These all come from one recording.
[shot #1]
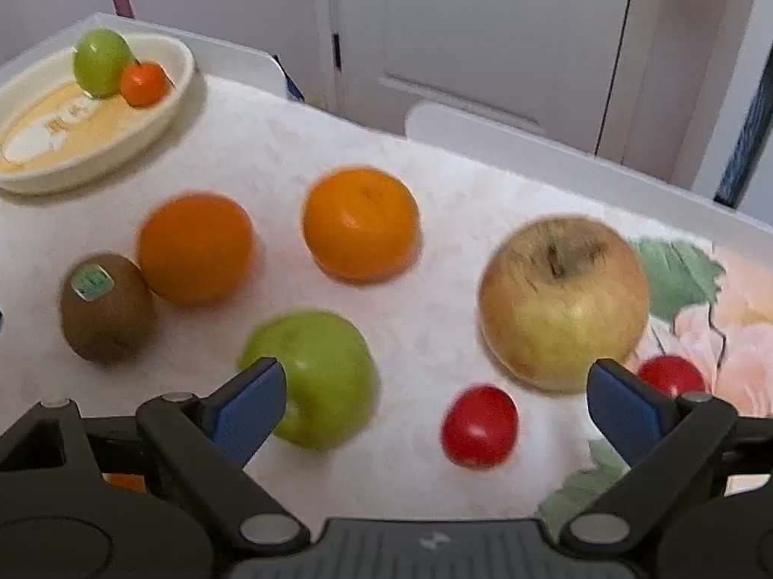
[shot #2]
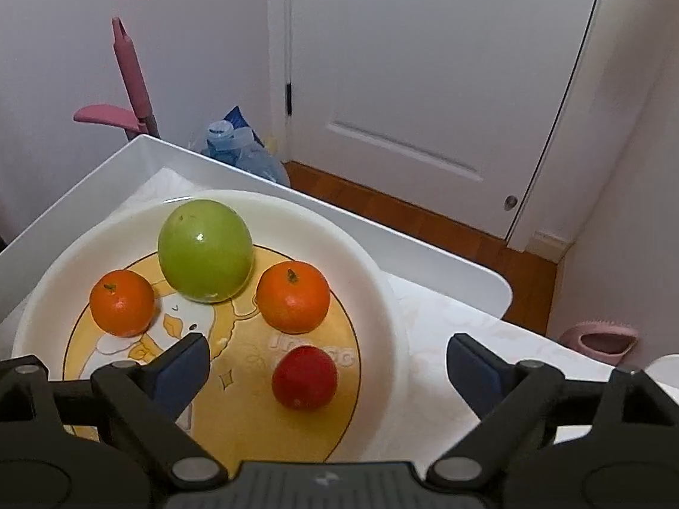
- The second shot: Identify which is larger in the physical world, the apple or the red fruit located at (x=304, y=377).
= apple
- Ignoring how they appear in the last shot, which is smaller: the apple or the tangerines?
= tangerines
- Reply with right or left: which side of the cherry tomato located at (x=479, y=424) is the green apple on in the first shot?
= left
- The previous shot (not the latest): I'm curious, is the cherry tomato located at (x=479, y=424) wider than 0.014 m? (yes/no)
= Yes
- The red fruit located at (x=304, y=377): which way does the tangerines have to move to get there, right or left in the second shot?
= right
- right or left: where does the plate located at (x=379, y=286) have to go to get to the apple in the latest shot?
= left
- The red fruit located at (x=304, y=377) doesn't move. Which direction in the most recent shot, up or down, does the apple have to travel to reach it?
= down
